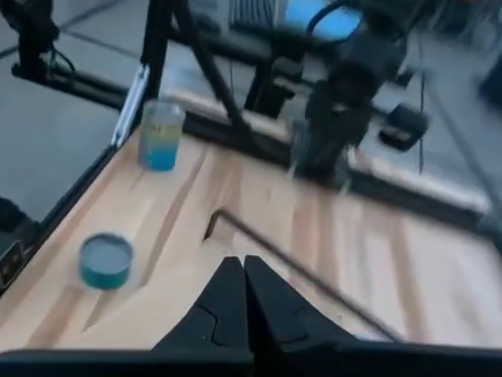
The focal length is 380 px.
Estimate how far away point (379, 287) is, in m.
0.57
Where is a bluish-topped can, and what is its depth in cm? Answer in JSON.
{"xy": [164, 115], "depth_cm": 60.1}
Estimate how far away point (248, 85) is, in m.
1.14
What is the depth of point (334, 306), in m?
0.52
